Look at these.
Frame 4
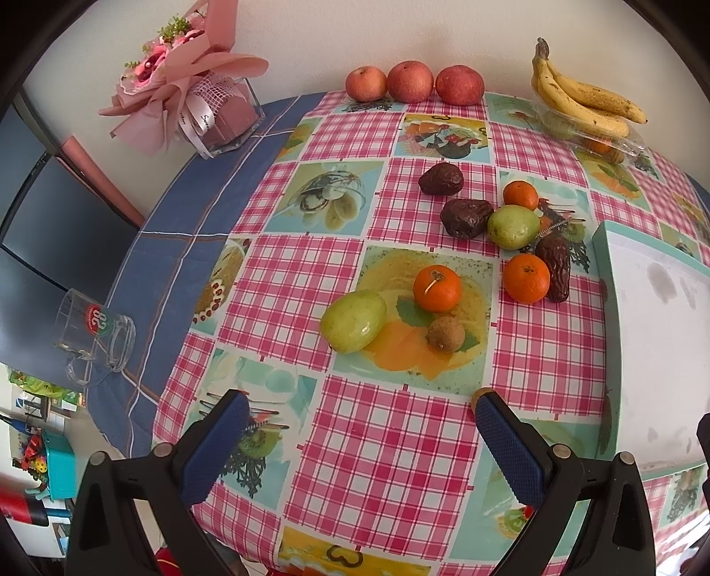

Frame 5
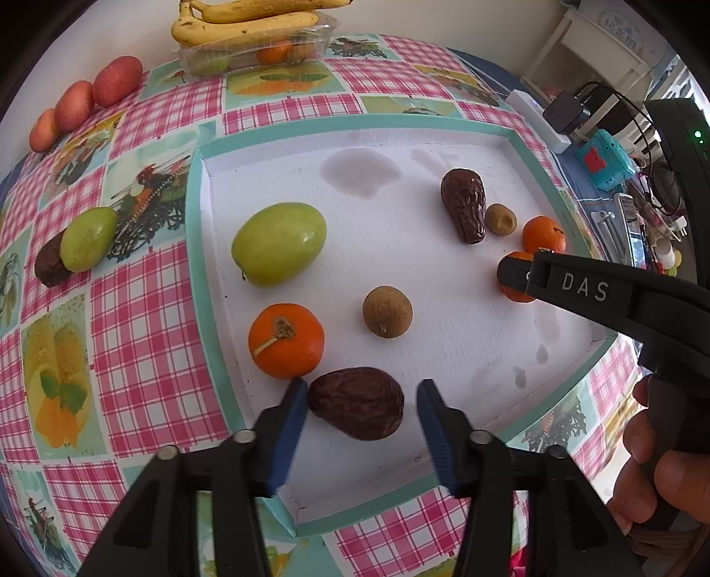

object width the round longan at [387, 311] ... 2.5 centimetres
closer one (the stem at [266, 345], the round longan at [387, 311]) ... the stem
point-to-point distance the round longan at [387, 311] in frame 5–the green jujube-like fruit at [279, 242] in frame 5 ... 5.8 centimetres
